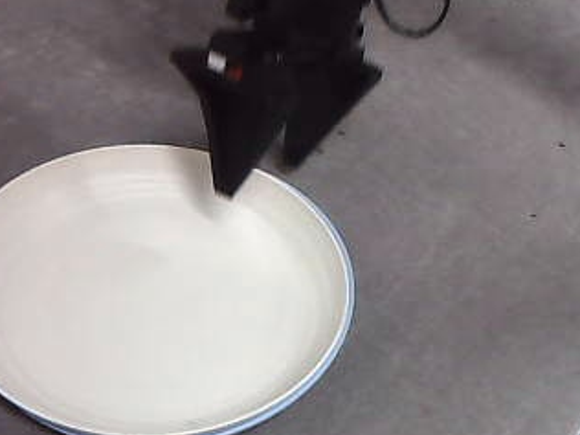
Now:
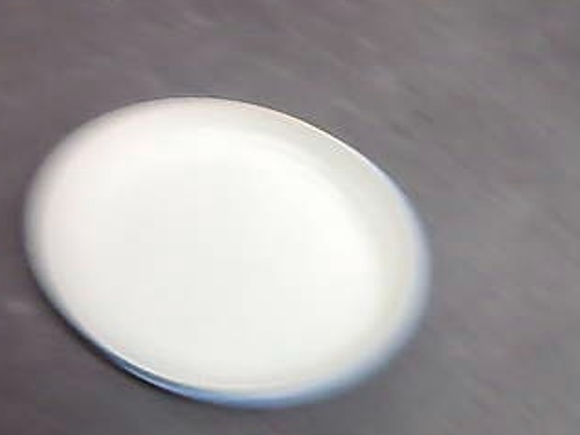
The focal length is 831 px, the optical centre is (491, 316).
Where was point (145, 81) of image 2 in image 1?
[54, 135]
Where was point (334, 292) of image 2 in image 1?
[267, 320]
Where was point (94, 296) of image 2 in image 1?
[20, 356]
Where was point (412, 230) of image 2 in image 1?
[339, 248]
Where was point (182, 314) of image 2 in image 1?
[113, 363]
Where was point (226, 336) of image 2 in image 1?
[160, 379]
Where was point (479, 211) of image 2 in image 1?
[408, 221]
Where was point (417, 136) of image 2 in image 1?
[337, 155]
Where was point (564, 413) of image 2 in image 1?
[513, 410]
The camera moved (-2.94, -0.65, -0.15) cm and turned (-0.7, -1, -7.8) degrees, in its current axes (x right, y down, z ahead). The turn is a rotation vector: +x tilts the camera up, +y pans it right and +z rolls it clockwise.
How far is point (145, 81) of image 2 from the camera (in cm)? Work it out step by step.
Match in image 1: (54, 135)
Lens distortion: small
Without the rotation = (54, 135) rotated by (0.7, 1, 7.8) degrees = (100, 70)
Shift in x = 100 - 145 = -45 px
Pixels from centre = 100 - 491 = -391 px
Depth = (focal length * move right - pixels from centre * move ahead) / shift = (831 * (-2.94) - (-391) * (-0.15)) / (-45) = (-2443.14 - 58.65) / (-45) = -2501.79 / (-45) = 55.6 cm
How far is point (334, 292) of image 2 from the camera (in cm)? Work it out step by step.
Match in image 1: (267, 320)
Lens distortion: small
Without the rotation = (267, 320) rotated by (0.7, 1, 7.8) degrees = (285, 281)
Shift in x = 285 - 334 = -49 px
Pixels from centre = 285 - 491 = -206 px
Depth = (focal length * move right - pixels from centre * move ahead) / shift = (831 * (-2.94) - (-206) * (-0.15)) / (-49) = (-2443.14 - 30.9) / (-49) = -2474.04 / (-49) = 50.5 cm
